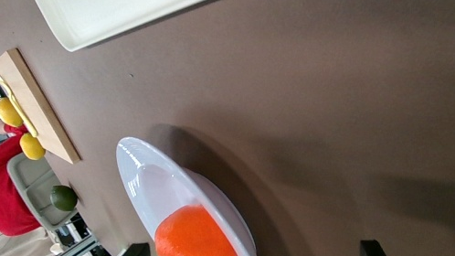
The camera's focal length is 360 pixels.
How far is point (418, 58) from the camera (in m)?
0.127
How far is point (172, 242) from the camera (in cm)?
28.9
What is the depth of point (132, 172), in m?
0.342
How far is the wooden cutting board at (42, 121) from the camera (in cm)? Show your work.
Physical span ≈ 23.6 cm
Edge pixels: (3, 54), (64, 159)
Apparent span = √((64 − 3)² + (159 − 54)²) = 121 px
Depth = focal length × physical span ÷ apparent span = 360 × 23.6 ÷ 121 = 70.2 cm
